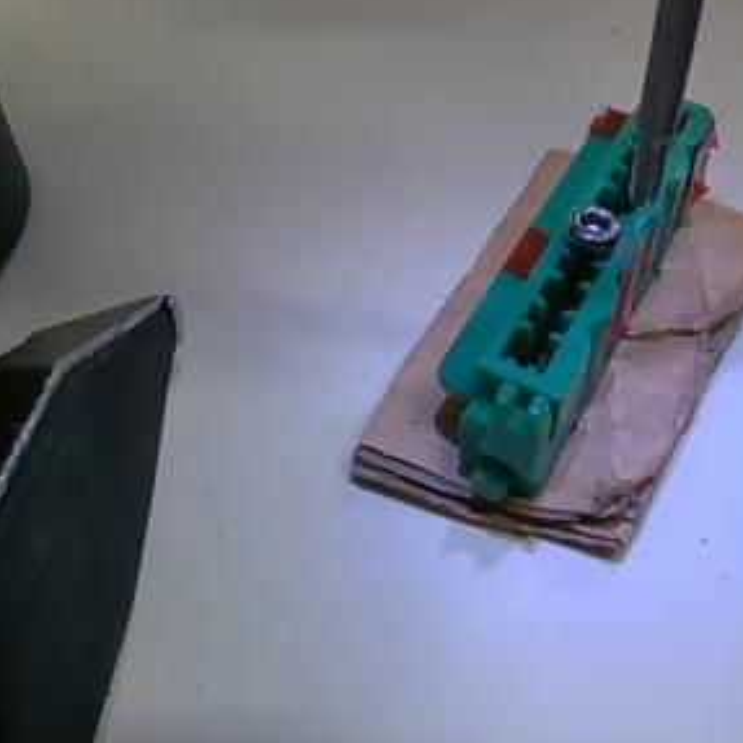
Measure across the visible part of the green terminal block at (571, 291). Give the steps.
Real size ≈ 1.2 cm
Edge pixels: (511, 259), (625, 321)
Apparent size = √((625 - 511)² + (321 - 259)²) = 130 px
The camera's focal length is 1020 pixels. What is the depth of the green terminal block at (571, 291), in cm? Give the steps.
Distance from the camera = focal length × real size / apparent size = 1020 × 1.2 / 130 = 9.4 cm
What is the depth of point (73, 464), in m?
0.08
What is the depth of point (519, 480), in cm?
9.2
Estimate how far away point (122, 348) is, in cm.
9.0
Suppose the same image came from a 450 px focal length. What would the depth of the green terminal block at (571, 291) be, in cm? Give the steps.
Distance from the camera = focal length × real size / apparent size = 450 × 1.2 / 130 = 4.2 cm
